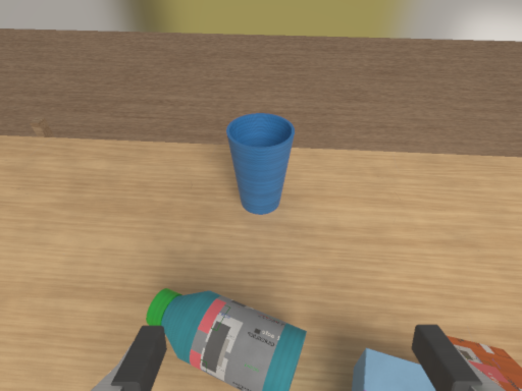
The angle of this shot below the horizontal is 43°.
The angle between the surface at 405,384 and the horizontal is 0°.
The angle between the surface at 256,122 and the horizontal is 84°.
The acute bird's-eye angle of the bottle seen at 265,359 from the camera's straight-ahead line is 67°.
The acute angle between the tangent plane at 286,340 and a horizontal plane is 14°.
